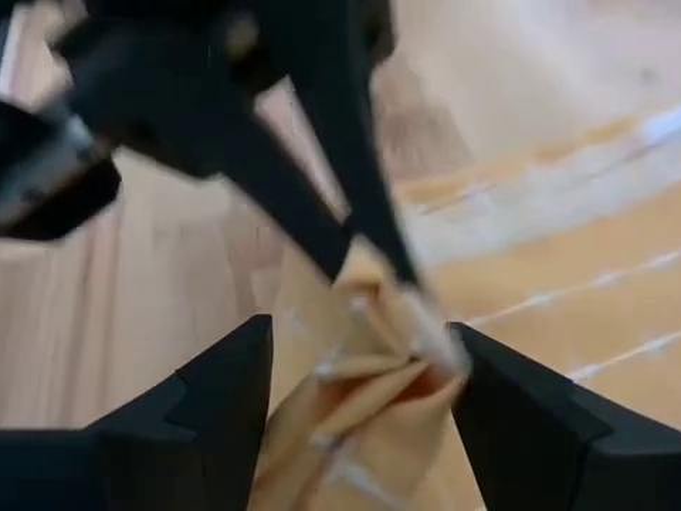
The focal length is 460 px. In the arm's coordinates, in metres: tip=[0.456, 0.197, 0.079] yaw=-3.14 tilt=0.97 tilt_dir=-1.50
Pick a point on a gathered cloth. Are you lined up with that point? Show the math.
Gathered cloth: at (379, 356)
Spot straight below the gripper: (357, 335)
Gap right in the picture ≈ 0.004 m
Gap up in the picture ≈ -0.011 m
Picture right, in the arm's axes = (cos(yaw), sin(yaw)) = (cos(-3.14), sin(-3.14)) = (-1.000, -0.002)
Picture up, in the arm's axes = (-sin(yaw), cos(yaw)) = (0.002, -1.000)
Move = gap right × picture right + gap up × picture up = 0.004 × (-1.000, -0.002) + (-0.011) × (0.002, -1.000) = (-0.004, 0.011) m
New position = tip + move = (0.456, 0.197) + (-0.004, 0.011) = (0.452, 0.208) m
Distance to move = √((-0.004)² + 0.011²) = 0.012 m
Lined up (within 0.02 m)? 0.012 < 0.02, so yes
